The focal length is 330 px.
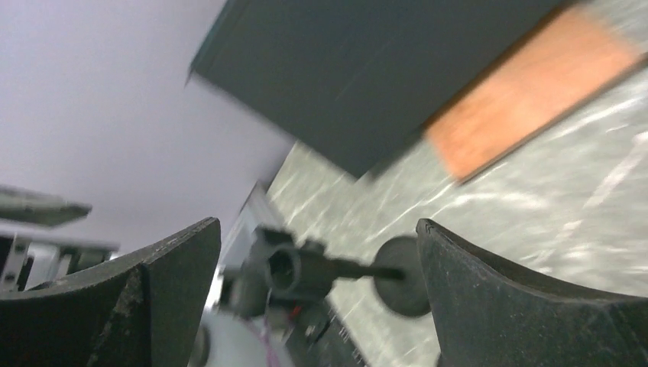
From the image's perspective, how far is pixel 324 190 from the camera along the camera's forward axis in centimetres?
62.9

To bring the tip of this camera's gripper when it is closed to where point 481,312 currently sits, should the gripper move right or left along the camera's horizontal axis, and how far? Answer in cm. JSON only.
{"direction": "right", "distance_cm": 4.5}

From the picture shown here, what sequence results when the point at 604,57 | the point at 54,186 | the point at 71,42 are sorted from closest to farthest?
the point at 604,57 < the point at 71,42 < the point at 54,186

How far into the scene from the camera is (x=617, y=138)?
1.083ft

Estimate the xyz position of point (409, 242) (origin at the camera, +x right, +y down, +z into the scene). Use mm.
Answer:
(109, 84, 457)

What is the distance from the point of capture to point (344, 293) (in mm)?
533

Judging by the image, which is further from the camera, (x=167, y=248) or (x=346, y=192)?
(x=346, y=192)

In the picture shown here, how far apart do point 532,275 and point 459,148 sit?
380 millimetres

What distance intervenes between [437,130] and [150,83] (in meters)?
0.496

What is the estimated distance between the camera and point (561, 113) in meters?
0.361

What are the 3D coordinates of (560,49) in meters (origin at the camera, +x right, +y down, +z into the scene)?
(0.264, -0.152, 0.376)

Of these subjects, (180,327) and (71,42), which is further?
(71,42)

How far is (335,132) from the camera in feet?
1.560

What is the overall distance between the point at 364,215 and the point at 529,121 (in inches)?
10.57

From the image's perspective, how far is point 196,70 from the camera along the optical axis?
0.415m

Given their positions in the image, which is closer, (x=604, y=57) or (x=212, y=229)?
(x=212, y=229)

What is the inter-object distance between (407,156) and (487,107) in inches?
5.23

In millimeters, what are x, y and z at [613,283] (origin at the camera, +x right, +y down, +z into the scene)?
(264, 94, 305)

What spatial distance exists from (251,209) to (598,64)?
0.677 meters

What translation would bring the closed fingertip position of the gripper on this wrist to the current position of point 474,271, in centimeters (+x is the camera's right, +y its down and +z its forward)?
(4.4, 0.5, -6.2)

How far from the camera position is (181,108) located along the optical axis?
2.077 feet

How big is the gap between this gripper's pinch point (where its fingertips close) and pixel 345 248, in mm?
418

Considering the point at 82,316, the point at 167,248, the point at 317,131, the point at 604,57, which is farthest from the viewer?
the point at 317,131

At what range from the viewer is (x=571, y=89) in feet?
1.175

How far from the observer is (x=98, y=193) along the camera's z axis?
2.135 feet

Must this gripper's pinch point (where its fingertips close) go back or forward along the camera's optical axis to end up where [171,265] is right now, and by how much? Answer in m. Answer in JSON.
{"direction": "back", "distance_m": 0.046}

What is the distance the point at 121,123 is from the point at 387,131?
47.9 centimetres
